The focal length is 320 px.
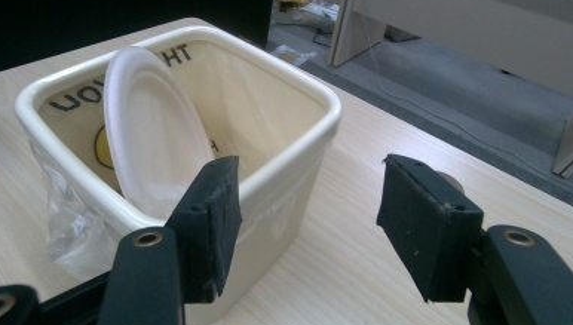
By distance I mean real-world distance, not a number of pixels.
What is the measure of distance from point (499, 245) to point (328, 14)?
2.377 m

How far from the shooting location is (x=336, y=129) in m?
0.212

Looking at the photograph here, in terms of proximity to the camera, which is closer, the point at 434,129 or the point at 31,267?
the point at 31,267

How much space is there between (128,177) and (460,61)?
2418 mm

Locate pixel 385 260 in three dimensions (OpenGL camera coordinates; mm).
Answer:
(92, -91, -303)

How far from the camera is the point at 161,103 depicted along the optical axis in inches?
9.81

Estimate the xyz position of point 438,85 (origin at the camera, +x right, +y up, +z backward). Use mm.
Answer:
(881, 448, -1867)

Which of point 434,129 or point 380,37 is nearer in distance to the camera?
point 434,129

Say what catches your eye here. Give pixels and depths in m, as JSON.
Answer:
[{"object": "bin", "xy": [294, 162], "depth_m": 0.180}, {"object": "white paper plate", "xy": [152, 137], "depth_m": 0.230}]

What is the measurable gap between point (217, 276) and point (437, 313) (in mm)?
263

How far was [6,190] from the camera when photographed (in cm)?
31.0

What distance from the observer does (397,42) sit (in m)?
2.213

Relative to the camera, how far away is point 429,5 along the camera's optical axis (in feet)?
4.583

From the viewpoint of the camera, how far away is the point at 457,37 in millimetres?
1401

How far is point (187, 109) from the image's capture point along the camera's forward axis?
0.280 meters

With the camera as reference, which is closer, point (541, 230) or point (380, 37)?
point (541, 230)

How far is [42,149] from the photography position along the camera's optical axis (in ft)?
0.555

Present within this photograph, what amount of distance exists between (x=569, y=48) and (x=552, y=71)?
97 mm
